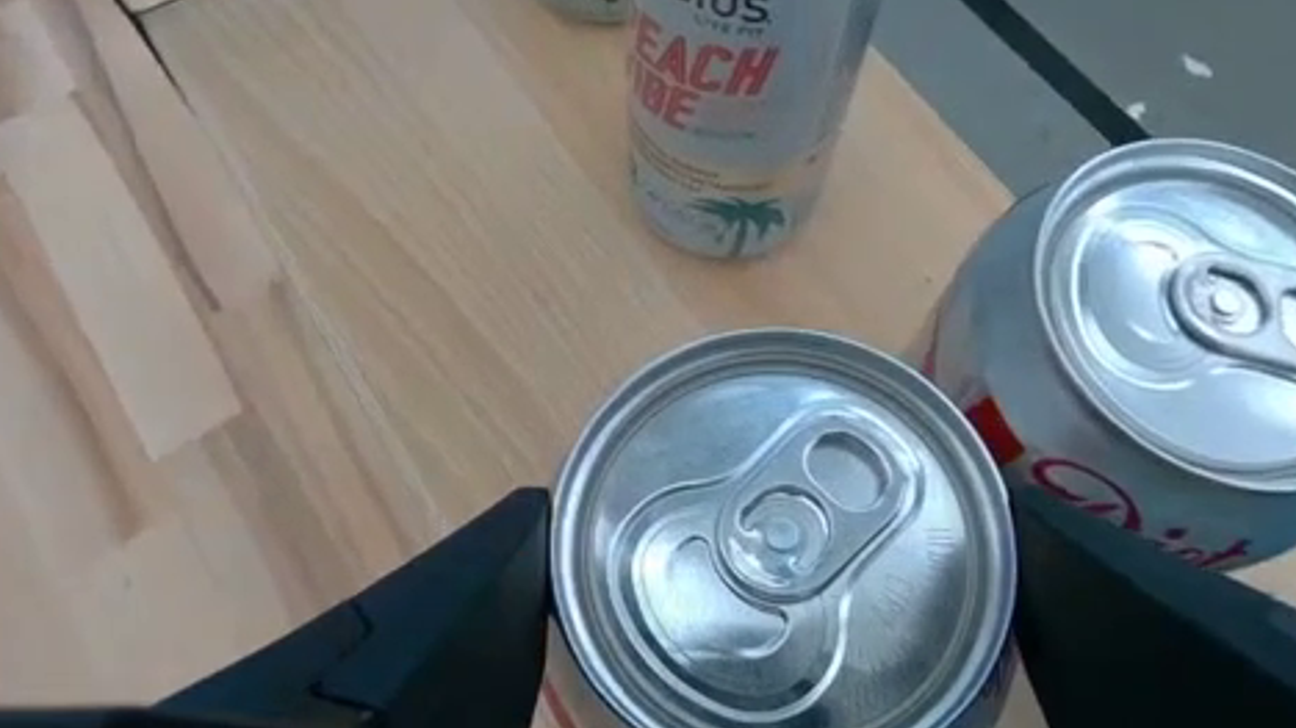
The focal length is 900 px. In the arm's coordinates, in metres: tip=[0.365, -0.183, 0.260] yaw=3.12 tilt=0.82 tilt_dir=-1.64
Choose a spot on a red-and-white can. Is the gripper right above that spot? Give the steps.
Red-and-white can: at (1214, 319)
Where the gripper would land: (792, 521)
Offset right in the picture: about 0.058 m
Offset up in the picture: about 0.028 m
Picture right, in the arm's axes = (cos(yaw), sin(yaw)) = (cos(3.12), sin(3.12)) = (-1.000, 0.022)
Picture up, in the arm's axes = (-sin(yaw), cos(yaw)) = (-0.022, -1.000)
Move = offset right * picture right + offset up * picture up = 0.058 * (-1.000, 0.022) + 0.028 * (-0.022, -1.000) = (-0.059, -0.027) m
New position = tip + move = (0.365, -0.183) + (-0.059, -0.027) = (0.306, -0.210) m
Distance to move = sqrt((-0.059)^2 + (-0.027)^2) = 0.065 m
Lined up (within 0.02 m)? 0.065 >= 0.02, so no
